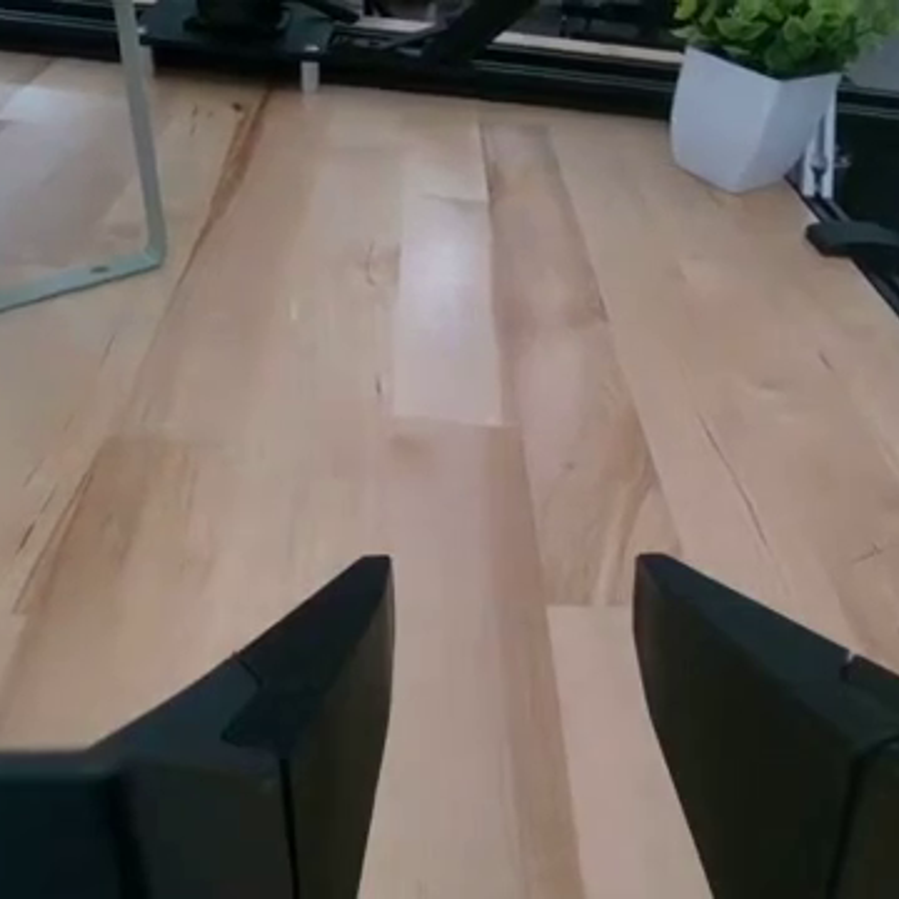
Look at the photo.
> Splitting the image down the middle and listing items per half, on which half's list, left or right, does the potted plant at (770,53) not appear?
left
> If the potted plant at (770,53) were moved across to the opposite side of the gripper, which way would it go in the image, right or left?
left
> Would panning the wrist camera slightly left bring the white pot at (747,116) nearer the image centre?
no
